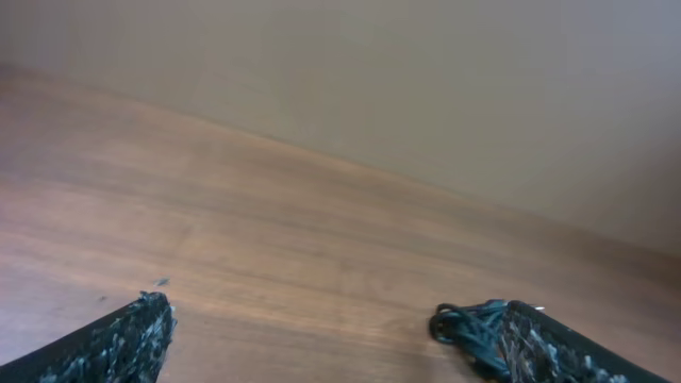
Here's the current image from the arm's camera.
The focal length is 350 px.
Please report the distance between the lens and the spot at 99,357. No need to be exact. Write numbers in words.
Seven centimetres.
Relative to the camera, is the spot at 515,220 nearer than the spot at 255,339? (yes/no)
No.
I wonder if the spot at 67,279 is further away from the camera than the spot at 479,95. (yes/no)
No.
Tell me how far into the scene the spot at 170,168 sits, measured from the camera. No need to be exact. Write numbers in words.
Forty-three centimetres.
